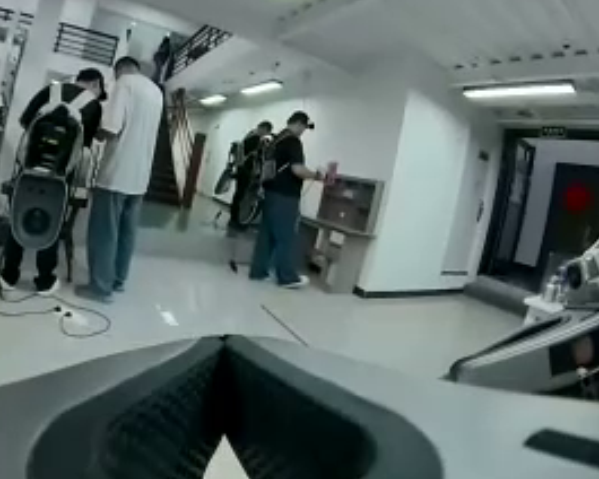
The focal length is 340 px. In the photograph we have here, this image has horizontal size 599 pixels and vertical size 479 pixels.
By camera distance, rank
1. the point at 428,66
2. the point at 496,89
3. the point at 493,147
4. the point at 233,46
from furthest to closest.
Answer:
1. the point at 493,147
2. the point at 233,46
3. the point at 428,66
4. the point at 496,89

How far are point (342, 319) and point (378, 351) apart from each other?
0.54 meters

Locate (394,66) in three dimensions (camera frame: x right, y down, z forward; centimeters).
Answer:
(120.2, -199.0, 374.6)

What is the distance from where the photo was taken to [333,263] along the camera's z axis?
3897 millimetres

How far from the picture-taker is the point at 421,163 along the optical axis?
404.0 cm

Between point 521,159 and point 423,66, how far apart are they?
286.2cm

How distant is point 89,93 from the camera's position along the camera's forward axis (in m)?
1.69

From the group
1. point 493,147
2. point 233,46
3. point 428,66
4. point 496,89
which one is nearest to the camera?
point 496,89

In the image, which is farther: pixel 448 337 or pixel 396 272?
pixel 396 272

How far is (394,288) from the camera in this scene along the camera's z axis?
14.159 ft

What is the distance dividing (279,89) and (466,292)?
4412 millimetres

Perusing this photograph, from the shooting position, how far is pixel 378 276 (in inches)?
161.15

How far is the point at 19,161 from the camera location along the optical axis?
152.2 cm

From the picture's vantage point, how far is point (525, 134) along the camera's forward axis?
4.99 metres

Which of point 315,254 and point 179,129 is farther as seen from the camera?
point 179,129

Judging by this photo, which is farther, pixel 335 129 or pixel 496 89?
pixel 335 129

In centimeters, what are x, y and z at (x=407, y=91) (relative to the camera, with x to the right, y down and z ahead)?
(128.5, -161.9, 364.7)

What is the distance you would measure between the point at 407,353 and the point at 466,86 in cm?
284.5

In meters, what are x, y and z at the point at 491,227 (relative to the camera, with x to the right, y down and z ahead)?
(3.113, -0.117, 5.427)

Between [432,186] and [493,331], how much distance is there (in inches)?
72.00

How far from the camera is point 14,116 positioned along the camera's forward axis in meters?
2.24

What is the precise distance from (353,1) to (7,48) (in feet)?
9.57

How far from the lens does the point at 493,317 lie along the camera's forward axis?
439.7 cm
